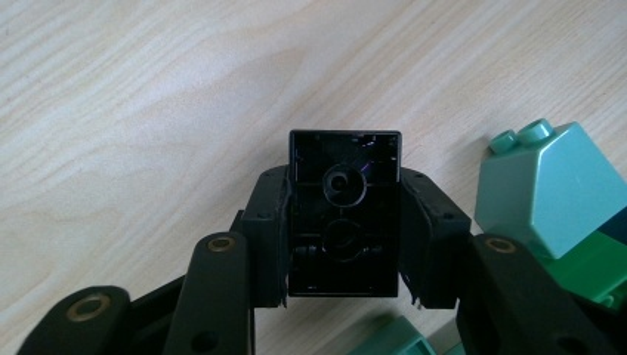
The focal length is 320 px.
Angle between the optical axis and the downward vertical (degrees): 4
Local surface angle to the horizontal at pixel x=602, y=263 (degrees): 42
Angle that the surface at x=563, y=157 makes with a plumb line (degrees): 88
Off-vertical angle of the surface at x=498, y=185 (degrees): 0
